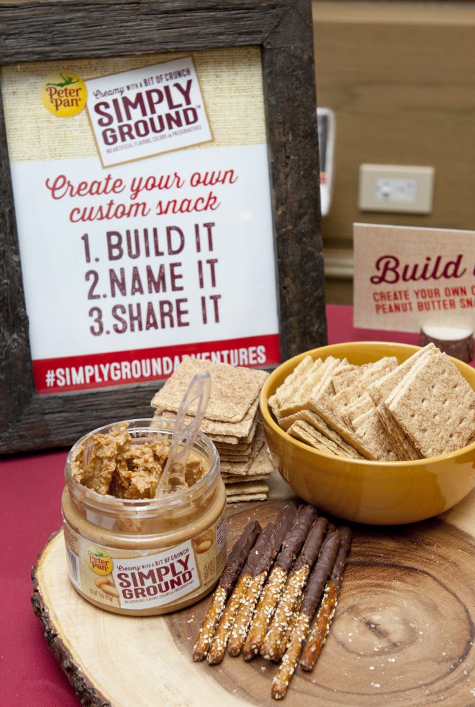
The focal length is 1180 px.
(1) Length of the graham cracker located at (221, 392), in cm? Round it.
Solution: roughly 6 cm
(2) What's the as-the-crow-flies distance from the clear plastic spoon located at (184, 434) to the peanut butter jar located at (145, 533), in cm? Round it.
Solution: roughly 6 cm
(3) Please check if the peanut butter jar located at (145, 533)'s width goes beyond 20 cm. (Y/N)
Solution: N
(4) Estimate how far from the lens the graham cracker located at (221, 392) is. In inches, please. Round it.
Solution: roughly 29 in
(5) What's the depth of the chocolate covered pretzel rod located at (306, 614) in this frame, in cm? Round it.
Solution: roughly 63 cm
